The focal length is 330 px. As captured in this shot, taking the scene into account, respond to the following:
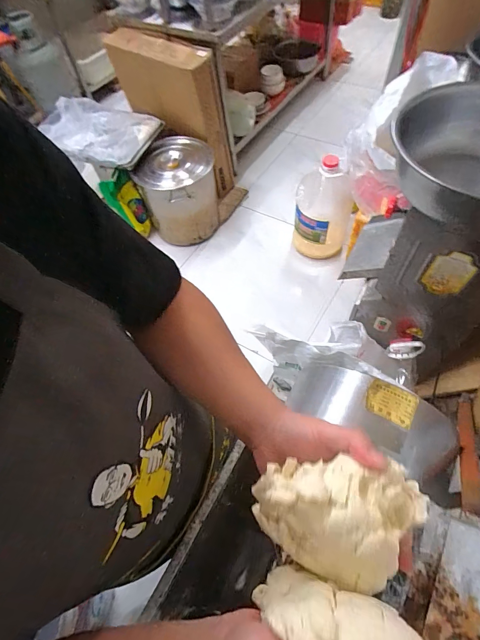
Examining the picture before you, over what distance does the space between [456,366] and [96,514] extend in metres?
1.240

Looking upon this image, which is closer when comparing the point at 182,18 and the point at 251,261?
the point at 182,18

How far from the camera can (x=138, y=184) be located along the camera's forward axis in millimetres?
1544

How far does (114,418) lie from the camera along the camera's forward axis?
0.869 feet

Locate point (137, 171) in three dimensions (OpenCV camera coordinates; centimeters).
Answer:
(-45.6, -66.2, 149.1)

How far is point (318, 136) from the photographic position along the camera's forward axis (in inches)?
85.76

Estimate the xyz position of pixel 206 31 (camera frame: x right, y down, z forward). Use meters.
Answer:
(-0.133, -1.150, 1.332)

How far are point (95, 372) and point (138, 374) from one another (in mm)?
56

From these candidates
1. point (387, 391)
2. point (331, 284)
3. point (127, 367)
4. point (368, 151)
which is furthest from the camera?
point (331, 284)

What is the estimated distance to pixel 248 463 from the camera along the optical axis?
72.8 cm

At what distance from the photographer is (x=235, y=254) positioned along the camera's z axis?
1894 mm

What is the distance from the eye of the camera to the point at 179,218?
1.676 metres

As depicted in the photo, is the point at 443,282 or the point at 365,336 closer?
the point at 443,282

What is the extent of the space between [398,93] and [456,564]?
1317 mm

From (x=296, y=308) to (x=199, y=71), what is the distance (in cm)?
122.7

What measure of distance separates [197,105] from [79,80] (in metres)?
1.238

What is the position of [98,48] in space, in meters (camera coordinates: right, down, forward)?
(-0.770, -1.479, 1.820)

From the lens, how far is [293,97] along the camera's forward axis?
211.6 centimetres

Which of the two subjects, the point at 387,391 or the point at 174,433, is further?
the point at 387,391

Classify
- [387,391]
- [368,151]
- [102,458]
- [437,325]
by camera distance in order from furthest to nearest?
1. [368,151]
2. [437,325]
3. [387,391]
4. [102,458]

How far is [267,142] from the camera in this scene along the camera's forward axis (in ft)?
7.022

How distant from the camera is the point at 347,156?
1363mm

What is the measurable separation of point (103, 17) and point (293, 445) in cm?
202.8
